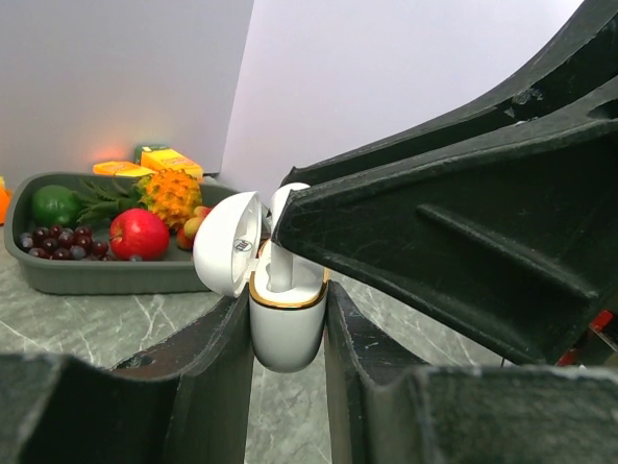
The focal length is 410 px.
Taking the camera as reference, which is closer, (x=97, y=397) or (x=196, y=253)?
(x=97, y=397)

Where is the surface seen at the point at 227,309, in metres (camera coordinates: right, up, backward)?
(-0.022, -0.021, -0.112)

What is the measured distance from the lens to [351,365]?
0.074 metres

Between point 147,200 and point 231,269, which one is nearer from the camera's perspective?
point 231,269

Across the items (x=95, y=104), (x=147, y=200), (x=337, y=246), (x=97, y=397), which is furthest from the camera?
(x=95, y=104)

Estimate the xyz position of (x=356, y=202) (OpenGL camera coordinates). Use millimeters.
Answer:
(11, 7, -97)

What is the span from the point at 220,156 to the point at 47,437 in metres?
0.980

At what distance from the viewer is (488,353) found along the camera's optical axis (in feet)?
2.109

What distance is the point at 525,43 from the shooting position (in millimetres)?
600

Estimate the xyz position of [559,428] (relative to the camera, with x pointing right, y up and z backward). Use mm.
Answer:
(19, -15, -31)

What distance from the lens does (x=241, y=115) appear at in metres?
0.916

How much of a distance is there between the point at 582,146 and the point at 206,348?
0.093 metres

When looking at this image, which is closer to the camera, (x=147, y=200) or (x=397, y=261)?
(x=397, y=261)

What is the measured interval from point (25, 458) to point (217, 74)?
90.2 centimetres

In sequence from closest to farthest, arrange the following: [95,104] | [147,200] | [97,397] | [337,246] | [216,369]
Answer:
[97,397], [216,369], [337,246], [147,200], [95,104]

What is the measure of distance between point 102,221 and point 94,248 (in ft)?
0.334

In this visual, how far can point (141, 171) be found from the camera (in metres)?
0.755

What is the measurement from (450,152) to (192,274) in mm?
490

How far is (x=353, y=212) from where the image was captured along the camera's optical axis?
98 mm

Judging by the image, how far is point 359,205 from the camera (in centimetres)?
9.7

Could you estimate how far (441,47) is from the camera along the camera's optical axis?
0.664 m

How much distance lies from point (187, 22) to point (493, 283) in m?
0.797

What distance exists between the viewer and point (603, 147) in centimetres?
9.0
